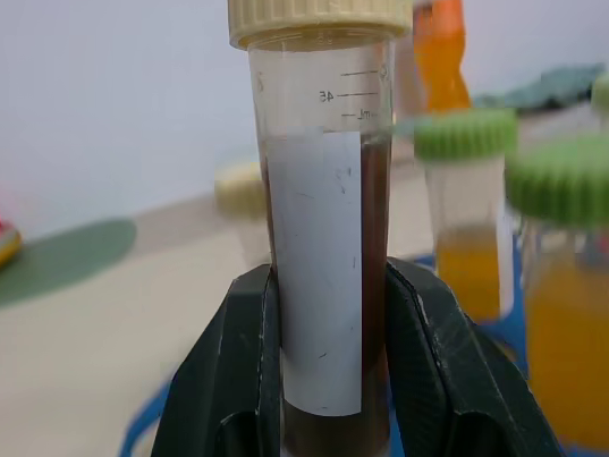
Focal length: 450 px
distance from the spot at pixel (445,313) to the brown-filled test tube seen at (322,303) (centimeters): 2
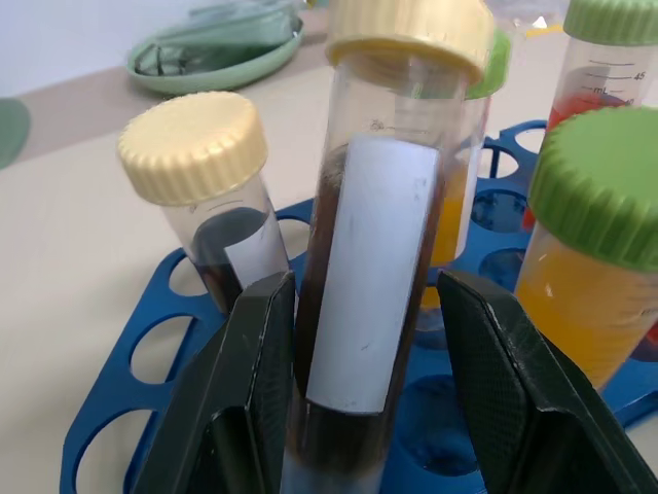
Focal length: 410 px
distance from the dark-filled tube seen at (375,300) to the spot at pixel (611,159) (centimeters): 5
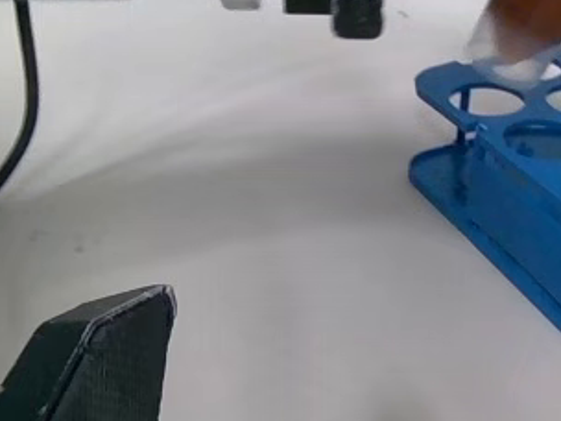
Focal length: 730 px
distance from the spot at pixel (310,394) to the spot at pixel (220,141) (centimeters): 16
